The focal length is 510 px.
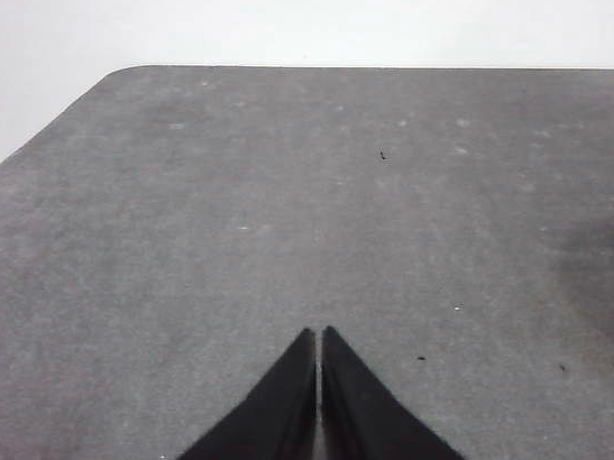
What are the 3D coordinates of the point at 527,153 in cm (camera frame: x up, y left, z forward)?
(7.2, -20.7, 47.5)

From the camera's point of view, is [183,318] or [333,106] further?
[333,106]

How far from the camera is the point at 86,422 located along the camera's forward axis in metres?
0.241

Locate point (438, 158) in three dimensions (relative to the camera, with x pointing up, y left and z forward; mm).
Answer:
(66, -121, 467)

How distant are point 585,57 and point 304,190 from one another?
0.501 m

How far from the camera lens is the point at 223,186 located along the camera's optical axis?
42.3 centimetres

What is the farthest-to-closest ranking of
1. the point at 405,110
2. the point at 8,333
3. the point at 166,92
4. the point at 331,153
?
the point at 166,92 > the point at 405,110 > the point at 331,153 > the point at 8,333

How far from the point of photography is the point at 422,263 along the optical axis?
0.337 metres

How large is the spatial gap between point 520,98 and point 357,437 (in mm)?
605

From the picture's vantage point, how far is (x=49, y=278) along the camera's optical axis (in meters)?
0.327

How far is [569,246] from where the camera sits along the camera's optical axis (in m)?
0.352

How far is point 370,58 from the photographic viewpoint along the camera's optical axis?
68.5 cm

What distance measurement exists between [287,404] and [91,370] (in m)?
0.213

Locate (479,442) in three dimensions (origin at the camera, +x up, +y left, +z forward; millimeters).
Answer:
(-95, -77, 229)

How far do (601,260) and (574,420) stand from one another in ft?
0.463

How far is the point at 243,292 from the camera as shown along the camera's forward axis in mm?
314

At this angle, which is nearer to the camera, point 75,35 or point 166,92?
point 166,92

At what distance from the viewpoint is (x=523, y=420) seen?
238mm

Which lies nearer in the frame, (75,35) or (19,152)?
(19,152)

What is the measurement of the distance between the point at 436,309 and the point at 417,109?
329mm

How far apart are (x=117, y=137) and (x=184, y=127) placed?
66 mm

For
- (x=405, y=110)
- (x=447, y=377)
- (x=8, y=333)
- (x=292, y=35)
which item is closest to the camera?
(x=447, y=377)

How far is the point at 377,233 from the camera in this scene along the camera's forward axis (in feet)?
1.199
